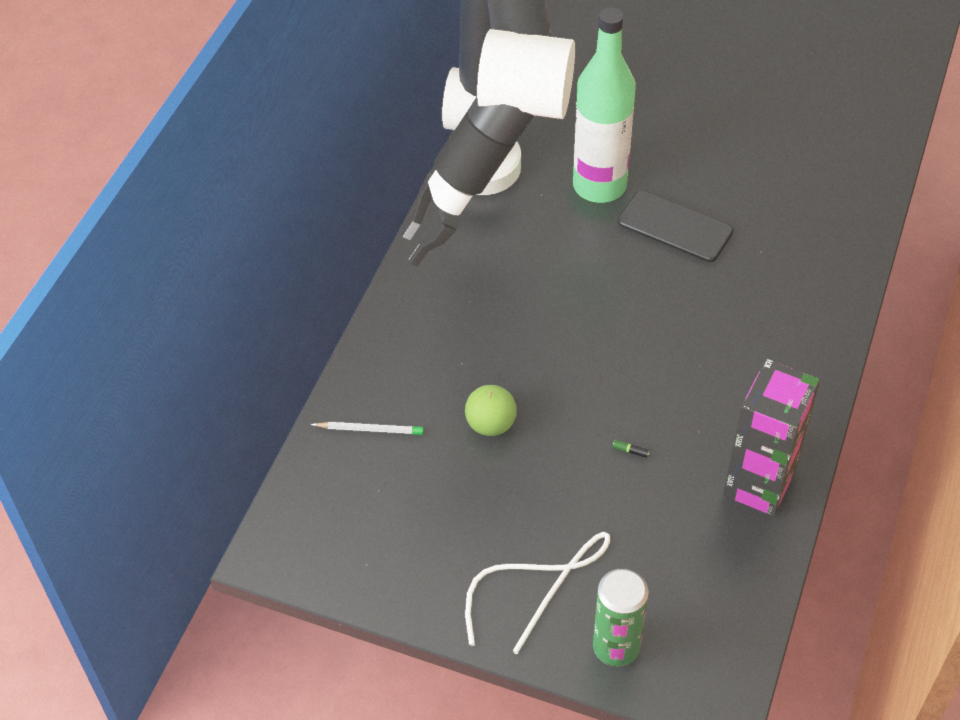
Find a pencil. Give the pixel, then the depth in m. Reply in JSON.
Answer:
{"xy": [372, 428], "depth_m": 1.915}

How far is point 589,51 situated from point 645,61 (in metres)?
0.09

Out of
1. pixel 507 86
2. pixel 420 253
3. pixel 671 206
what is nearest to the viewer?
pixel 507 86

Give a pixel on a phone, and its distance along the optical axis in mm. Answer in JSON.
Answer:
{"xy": [675, 226], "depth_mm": 2111}

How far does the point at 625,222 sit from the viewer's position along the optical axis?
2117 mm

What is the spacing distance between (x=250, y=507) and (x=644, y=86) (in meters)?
0.89

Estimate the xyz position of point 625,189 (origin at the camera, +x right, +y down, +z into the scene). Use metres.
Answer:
(0.204, -0.239, 2.165)

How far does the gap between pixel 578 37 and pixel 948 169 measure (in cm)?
103.9

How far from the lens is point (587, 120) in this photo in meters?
2.04

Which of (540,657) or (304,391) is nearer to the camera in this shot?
(540,657)

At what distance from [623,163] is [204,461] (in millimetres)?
779

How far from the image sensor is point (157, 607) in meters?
2.32

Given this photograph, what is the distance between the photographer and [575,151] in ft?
6.93

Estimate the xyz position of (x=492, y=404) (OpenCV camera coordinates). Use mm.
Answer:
(15, 54, 1874)

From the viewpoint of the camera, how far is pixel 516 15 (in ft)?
5.37

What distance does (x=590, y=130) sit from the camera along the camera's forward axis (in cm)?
204.9

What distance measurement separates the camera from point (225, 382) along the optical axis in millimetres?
2331

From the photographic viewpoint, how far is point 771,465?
176.6cm

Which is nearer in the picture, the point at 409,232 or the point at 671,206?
the point at 409,232
